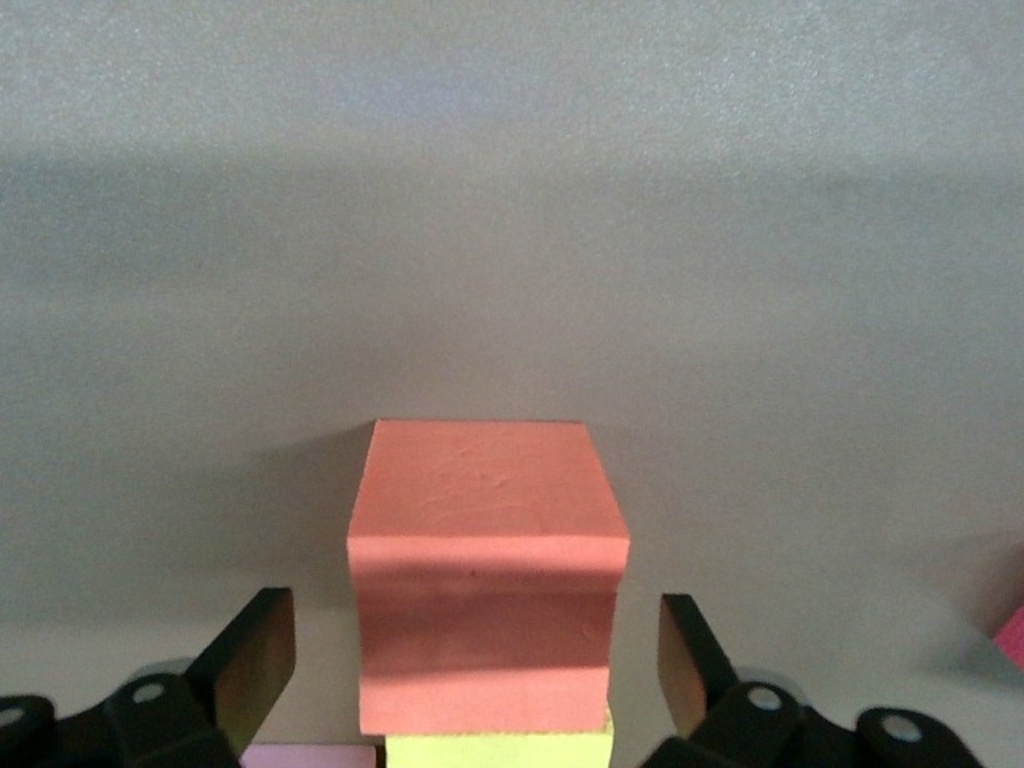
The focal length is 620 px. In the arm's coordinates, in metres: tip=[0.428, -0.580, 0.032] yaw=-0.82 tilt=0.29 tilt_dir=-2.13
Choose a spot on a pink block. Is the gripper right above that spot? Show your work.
Pink block: at (488, 536)
Going straight down, the gripper lands at: (478, 625)
Gap right in the image ≈ 0.004 m
Gap up in the image ≈ 0.040 m
Image right, in the arm's axes = (cos(yaw), sin(yaw)) = (cos(-0.82), sin(-0.82)) = (0.682, -0.731)
Image up, in the arm's axes = (-sin(yaw), cos(yaw)) = (0.731, 0.682)
Move = gap right * image right + gap up * image up = 0.004 * (0.682, -0.731) + 0.040 * (0.731, 0.682) = (0.032, 0.024) m
Target = tip + move = (0.428, -0.580) + (0.032, 0.024) = (0.460, -0.556) m
Length of the move = sqrt(0.032^2 + 0.024^2) = 0.040 m
Lined up (within 0.02 m)? 0.040 >= 0.02, so no
